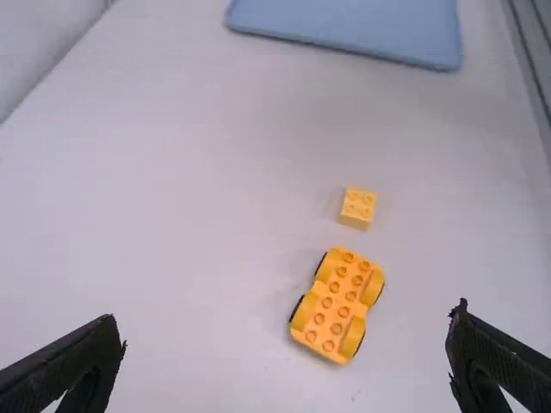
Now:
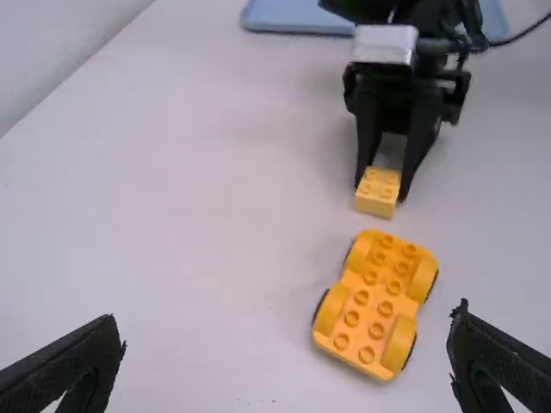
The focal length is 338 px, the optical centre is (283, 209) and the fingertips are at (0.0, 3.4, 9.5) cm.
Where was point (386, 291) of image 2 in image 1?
[345, 298]
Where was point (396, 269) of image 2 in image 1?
[353, 281]
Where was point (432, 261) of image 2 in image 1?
[380, 275]
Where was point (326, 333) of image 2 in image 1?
[300, 329]
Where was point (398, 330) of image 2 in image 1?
[352, 328]
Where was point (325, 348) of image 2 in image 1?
[299, 340]
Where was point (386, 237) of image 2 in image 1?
[347, 254]
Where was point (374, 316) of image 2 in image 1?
[335, 317]
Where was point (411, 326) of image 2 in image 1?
[362, 325]
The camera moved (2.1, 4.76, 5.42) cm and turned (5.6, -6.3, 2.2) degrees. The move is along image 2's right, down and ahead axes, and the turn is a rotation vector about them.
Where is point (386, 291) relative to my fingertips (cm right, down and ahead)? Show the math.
Match in image 1: (345, 298)
Lens distortion: small
Corrected for the turn = (345, 298) rotated by (-5.6, 6.3, -2.2) degrees = (391, 334)
Disparity in y = 334 - 291 = 43 px
Pixels from centre = 334 - 209 = 125 px
Depth = (focal length * move down - pixels from centre * move ahead) / disparity = (338 * 4.76 - 125 * 5.42) / 43 = (1608.88 - 677.5) / 43 = 931.38 / 43 = 21.7 cm
Right of the camera = (x - centre x) * depth / focal length = (386 - 283) * 21.7 / 338 = 6.6 cm
Down from the camera = (y - centre y) * depth / focal length = (291 - 209) * 21.7 / 338 = 5.3 cm
Offset = (right, down, depth) - fingertips = (6.6, 5.3, 21.7) - (0.0, 3.4, 9.5) = (6.6, 1.9, 12.2) cm
Between the fingers? no
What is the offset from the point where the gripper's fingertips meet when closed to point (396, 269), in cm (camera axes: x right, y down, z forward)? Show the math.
Match in image 1: (353, 281)
Lens distortion: small
Corrected for the turn = (353, 281) rotated by (-5.6, 6.3, -2.2) degrees = (399, 316)
Disparity in y = 316 - 269 = 47 px
Pixels from centre = 316 - 209 = 107 px
Depth = (focal length * move down - pixels from centre * move ahead) / disparity = (338 * 4.76 - 107 * 5.42) / 47 = (1608.88 - 579.94) / 47 = 1028.94 / 47 = 21.9 cm
Right of the camera = (x - centre x) * depth / focal length = (396 - 283) * 21.9 / 338 = 7.3 cm
Down from the camera = (y - centre y) * depth / focal length = (269 - 209) * 21.9 / 338 = 3.9 cm
Offset = (right, down, depth) - fingertips = (7.3, 3.9, 21.9) - (0.0, 3.4, 9.5) = (7.3, 0.5, 12.4) cm
Between the fingers? no
